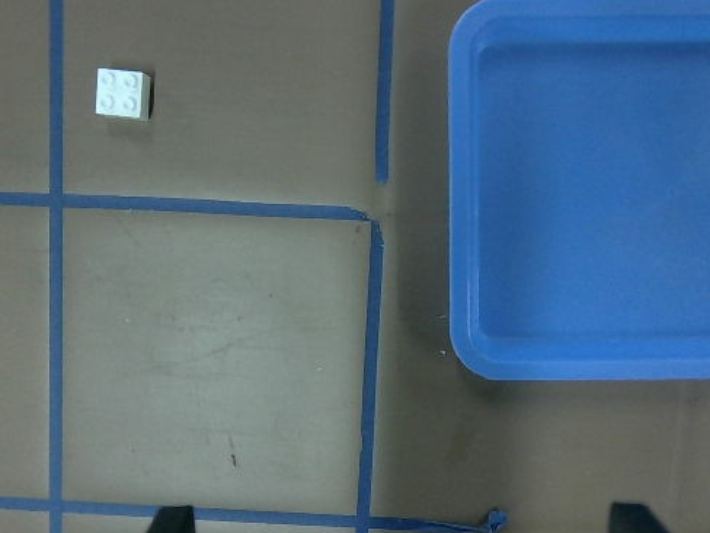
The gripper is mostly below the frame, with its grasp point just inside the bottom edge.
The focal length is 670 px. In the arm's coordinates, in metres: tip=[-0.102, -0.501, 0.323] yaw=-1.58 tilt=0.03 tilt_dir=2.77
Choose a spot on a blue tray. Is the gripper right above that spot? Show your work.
Blue tray: at (632, 131)
Spot straight below the gripper: (375, 287)
Gap right in the image ≈ 0.179 m
Gap up in the image ≈ 0.109 m
Image right, in the arm's axes = (cos(yaw), sin(yaw)) = (cos(-1.58), sin(-1.58)) = (-0.009, -1.000)
Image up, in the arm's axes = (-sin(yaw), cos(yaw)) = (1.000, -0.009)
Move = gap right × image right + gap up × image up = 0.179 × (-0.009, -1.000) + 0.109 × (1.000, -0.009) = (0.107, -0.180) m
Target = tip + move = (-0.102, -0.501) + (0.107, -0.180) = (0.005, -0.681) m
Length of the move = √(0.107² + (-0.180)²) = 0.209 m
Lined up (within 0.02 m)? 0.209 ≥ 0.02, so no
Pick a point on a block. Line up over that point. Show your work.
Block: at (124, 91)
Spot straight below the gripper: (375, 287)
Gap right in the image ≈ -0.172 m
Gap up in the image ≈ 0.139 m
Image right, in the arm's axes = (cos(yaw), sin(yaw)) = (cos(-1.58), sin(-1.58)) = (-0.009, -1.000)
Image up, in the arm's axes = (-sin(yaw), cos(yaw)) = (1.000, -0.009)
Move = gap right × image right + gap up × image up = -0.172 × (-0.009, -1.000) + 0.139 × (1.000, -0.009) = (0.141, 0.171) m
Target = tip + move = (-0.102, -0.501) + (0.141, 0.171) = (0.039, -0.330) m
Length of the move = √(0.141² + 0.171²) = 0.222 m
Lined up already (within 0.02 m)? 0.222 ≥ 0.02, so no
